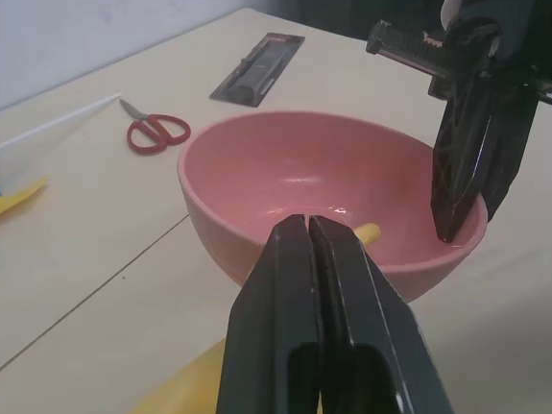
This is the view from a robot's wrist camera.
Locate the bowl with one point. (311, 170)
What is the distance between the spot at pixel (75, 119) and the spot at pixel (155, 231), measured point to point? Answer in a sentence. The distance from the spot at pixel (75, 119) to the spot at pixel (155, 231) is 258 millimeters.
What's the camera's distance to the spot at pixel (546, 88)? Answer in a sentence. The camera's distance to the spot at pixel (546, 88) comes out to 141 millimeters.
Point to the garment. I don't see any garment in this image.
